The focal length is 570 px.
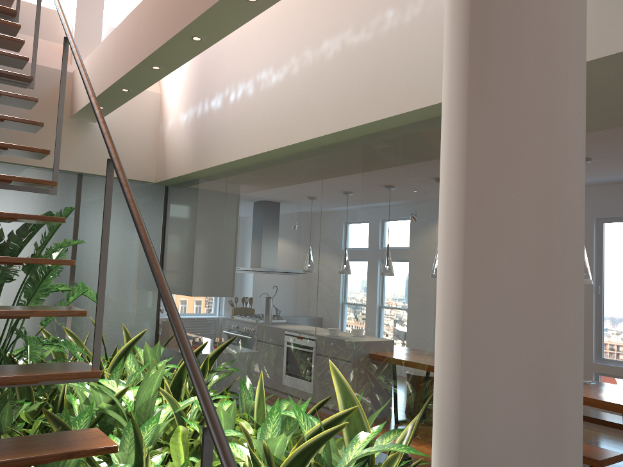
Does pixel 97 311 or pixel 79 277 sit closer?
pixel 97 311

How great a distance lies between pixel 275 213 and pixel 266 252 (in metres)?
0.27

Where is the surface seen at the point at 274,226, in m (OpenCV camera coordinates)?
(-0.25, -0.05, 3.71)

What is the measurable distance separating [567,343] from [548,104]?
1.67 ft

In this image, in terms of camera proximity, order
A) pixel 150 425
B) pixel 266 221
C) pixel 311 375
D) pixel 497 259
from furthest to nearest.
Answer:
pixel 266 221
pixel 311 375
pixel 150 425
pixel 497 259

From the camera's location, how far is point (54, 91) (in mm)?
4625

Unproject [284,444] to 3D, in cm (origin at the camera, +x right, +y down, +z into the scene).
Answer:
(-11, 83, 222)

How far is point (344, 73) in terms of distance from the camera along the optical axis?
3000mm

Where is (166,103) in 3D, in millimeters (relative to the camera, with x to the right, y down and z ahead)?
(-1290, -1156, 5039)

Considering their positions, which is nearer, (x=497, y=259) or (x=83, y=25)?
(x=497, y=259)

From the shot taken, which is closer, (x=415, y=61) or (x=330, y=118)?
(x=415, y=61)

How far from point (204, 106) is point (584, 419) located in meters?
4.20

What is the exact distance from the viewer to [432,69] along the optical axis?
2497mm

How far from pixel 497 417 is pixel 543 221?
0.42 m

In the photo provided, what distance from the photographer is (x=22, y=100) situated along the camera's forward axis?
289 centimetres

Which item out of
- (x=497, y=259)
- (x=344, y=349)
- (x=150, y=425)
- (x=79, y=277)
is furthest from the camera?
(x=79, y=277)

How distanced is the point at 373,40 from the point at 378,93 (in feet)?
0.95

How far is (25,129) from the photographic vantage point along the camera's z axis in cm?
282

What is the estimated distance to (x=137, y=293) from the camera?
5068 mm

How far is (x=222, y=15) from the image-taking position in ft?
8.80

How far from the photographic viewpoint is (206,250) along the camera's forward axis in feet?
14.7

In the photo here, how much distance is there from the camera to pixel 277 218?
3689mm

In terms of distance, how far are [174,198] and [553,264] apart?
14.1 feet
